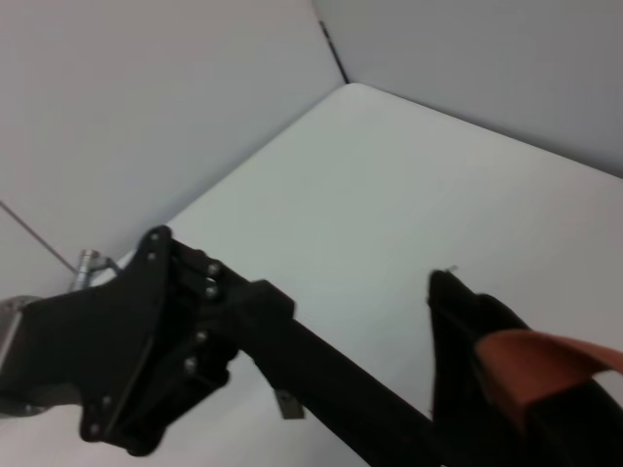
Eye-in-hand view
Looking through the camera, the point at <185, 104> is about 672 mm away.
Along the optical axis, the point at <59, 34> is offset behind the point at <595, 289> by 162 mm.
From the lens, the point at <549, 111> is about 494 mm away.
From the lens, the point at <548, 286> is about 430 mm away.
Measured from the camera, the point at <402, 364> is 436 mm away.
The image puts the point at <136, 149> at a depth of 665 mm.
